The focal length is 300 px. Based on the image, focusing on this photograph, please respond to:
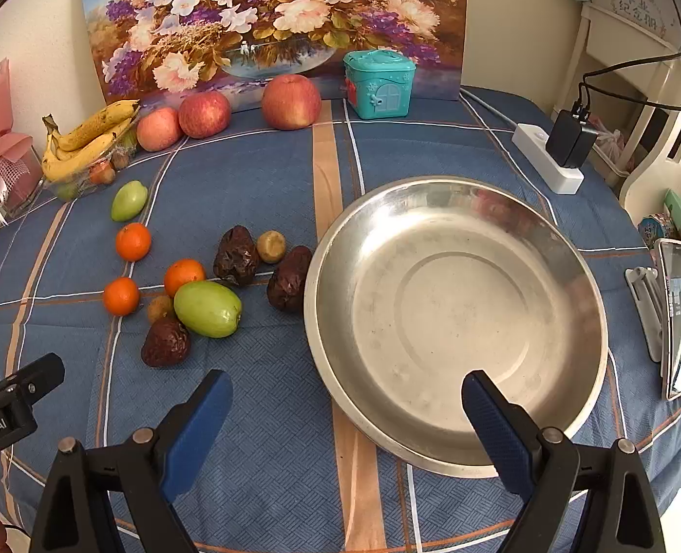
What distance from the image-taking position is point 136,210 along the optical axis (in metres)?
0.283

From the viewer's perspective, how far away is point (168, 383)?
191mm

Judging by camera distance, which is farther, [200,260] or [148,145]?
[148,145]

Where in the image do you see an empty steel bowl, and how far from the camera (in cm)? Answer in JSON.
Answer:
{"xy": [561, 268], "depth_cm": 21.0}

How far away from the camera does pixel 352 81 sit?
32.7cm

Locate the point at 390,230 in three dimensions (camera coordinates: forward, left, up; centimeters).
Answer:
(24.8, -4.2, 3.8)

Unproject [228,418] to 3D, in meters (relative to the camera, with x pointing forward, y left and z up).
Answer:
(0.178, 0.077, -0.096)

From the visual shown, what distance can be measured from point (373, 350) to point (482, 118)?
0.394 m

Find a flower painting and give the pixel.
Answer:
(274, 20)

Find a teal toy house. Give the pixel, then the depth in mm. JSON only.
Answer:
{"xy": [379, 84], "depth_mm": 316}

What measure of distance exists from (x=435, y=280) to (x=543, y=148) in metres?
0.256

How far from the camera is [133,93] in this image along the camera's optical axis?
336 mm

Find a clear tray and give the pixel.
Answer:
(81, 181)

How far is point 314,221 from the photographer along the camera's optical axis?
26.4cm

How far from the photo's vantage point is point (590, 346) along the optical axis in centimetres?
16.7

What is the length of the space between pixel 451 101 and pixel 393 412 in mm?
464

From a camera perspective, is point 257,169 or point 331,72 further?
point 331,72

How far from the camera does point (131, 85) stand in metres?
0.325

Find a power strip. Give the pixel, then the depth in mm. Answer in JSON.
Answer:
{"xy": [549, 158], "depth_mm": 282}

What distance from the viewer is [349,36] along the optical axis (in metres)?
0.328

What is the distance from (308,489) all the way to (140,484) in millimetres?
141

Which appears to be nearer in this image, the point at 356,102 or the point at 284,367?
the point at 284,367
